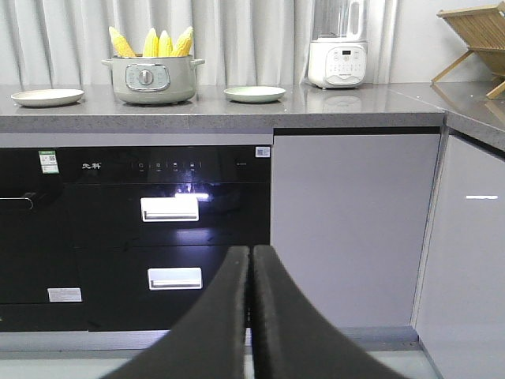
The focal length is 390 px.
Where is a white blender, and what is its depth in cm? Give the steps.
Position in the image: (337, 54)
Edges: (310, 44), (367, 44)
Size in pixels = 367 - 310 = 57 px
Physical size: about 20.4 cm
Distance = focal length * physical size / size in pixels = 390 * 20.4 / 57 = 139.6 cm
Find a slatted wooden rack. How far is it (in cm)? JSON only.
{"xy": [479, 25], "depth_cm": 131.7}
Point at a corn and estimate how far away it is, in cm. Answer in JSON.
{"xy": [120, 43], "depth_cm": 116.5}
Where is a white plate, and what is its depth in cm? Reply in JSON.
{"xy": [39, 98], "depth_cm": 121.9}
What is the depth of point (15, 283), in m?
1.221
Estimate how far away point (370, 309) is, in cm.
128.9
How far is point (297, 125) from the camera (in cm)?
105.3
